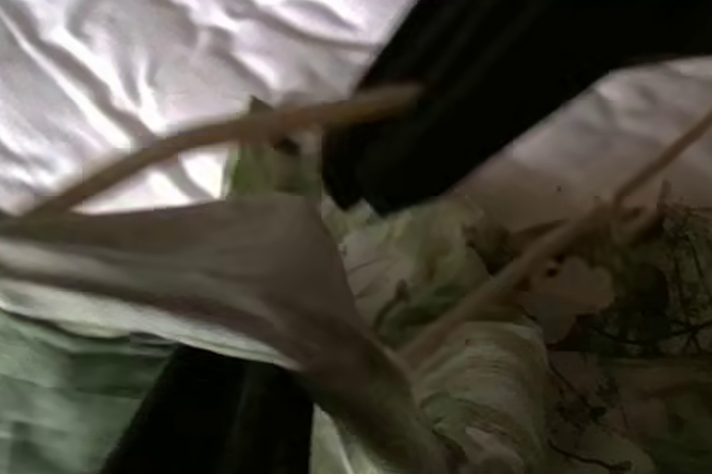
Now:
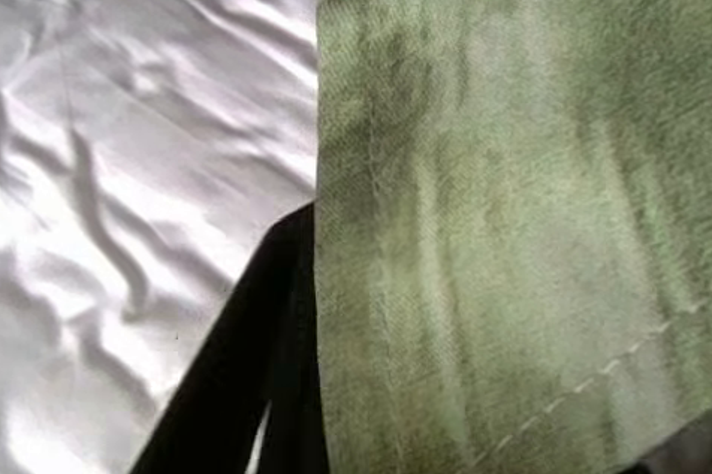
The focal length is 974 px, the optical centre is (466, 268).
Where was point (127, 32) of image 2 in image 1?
out of view
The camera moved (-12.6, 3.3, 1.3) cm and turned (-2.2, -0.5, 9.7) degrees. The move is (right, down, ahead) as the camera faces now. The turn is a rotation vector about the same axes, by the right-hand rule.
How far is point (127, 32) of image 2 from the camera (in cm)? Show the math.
Match in image 1: out of view, so can't triangulate
Depth ≈ 53.0 cm
